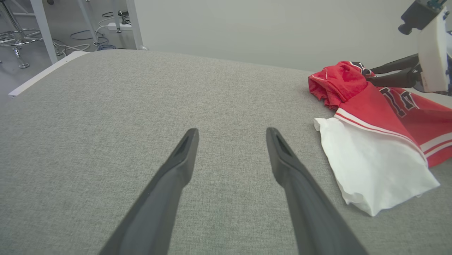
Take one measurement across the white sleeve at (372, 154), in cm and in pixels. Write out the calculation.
Real size ≈ 9.2 cm
Edges: (333, 172), (403, 140)
Size in pixels = sqrt((403 - 333)^2 + (172 - 140)^2) = 77 px
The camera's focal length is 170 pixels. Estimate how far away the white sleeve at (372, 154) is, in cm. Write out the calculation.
Distance = focal length * real size / size in pixels = 170 * 9.2 / 77 = 20.3 cm
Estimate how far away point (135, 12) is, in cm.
57.5
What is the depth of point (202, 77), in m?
0.316
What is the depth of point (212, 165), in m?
0.191
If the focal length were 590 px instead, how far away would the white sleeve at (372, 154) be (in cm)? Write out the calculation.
Distance = focal length * real size / size in pixels = 590 * 9.2 / 77 = 70.5 cm
